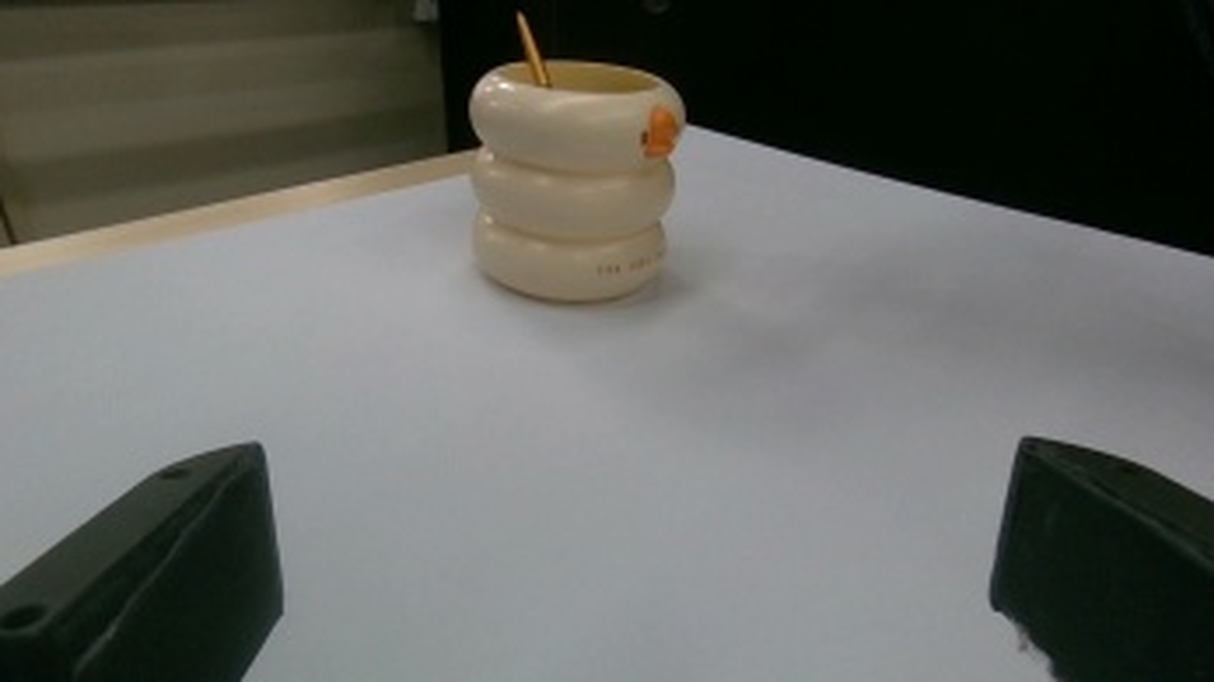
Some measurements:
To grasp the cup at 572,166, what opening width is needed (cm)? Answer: 9.5 centimeters
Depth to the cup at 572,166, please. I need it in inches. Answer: 13.3 inches
